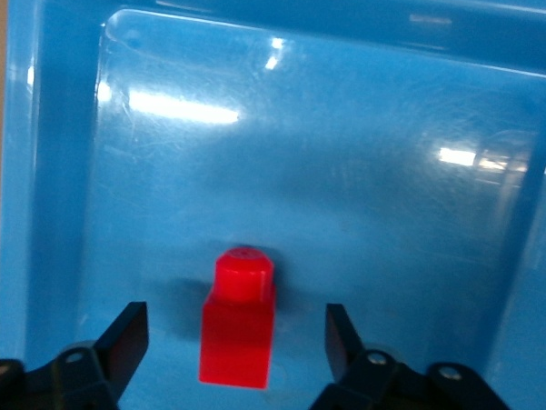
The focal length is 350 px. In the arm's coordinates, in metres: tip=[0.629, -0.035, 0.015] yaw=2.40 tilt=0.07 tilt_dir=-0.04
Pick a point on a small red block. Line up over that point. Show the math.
Small red block: at (237, 329)
Spot straight below the gripper: (236, 328)
Error right in the picture ≈ 0.002 m
Error up in the picture ≈ 0.005 m
Picture right, in the arm's axes = (cos(yaw), sin(yaw)) = (cos(2.40), sin(2.40)) = (-0.737, 0.675)
Picture up, in the arm's axes = (-sin(yaw), cos(yaw)) = (-0.675, -0.737)
Move = error right · picture right + error up · picture up = 0.002 · (-0.737, 0.675) + 0.005 · (-0.675, -0.737) = (-0.005, -0.002) m
Goal = tip + move = (0.629, -0.035) + (-0.005, -0.002) = (0.624, -0.037) m
Distance to move = √((-0.005)² + (-0.002)²) = 0.005 m
Lined up to begin with (within 0.02 m)? 0.005 < 0.02, so yes
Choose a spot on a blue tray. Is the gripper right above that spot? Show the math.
Blue tray: at (54, 155)
Spot straight below the gripper: (236, 328)
Error right in the picture ≈ -0.079 m
Error up in the picture ≈ 0.082 m
Picture right, in the arm's axes = (cos(yaw), sin(yaw)) = (cos(2.40), sin(2.40)) = (-0.737, 0.675)
Picture up, in the arm's axes = (-sin(yaw), cos(yaw)) = (-0.675, -0.737)
Move = error right · picture right + error up · picture up = -0.079 · (-0.737, 0.675) + 0.082 · (-0.675, -0.737) = (0.003, -0.114) m
Goal = tip + move = (0.629, -0.035) + (0.003, -0.114) = (0.632, -0.149) m
Distance to move = √(0.003² + (-0.114)²) = 0.114 m
Lined up (within 0.02 m)? 0.114 ≥ 0.02, so no
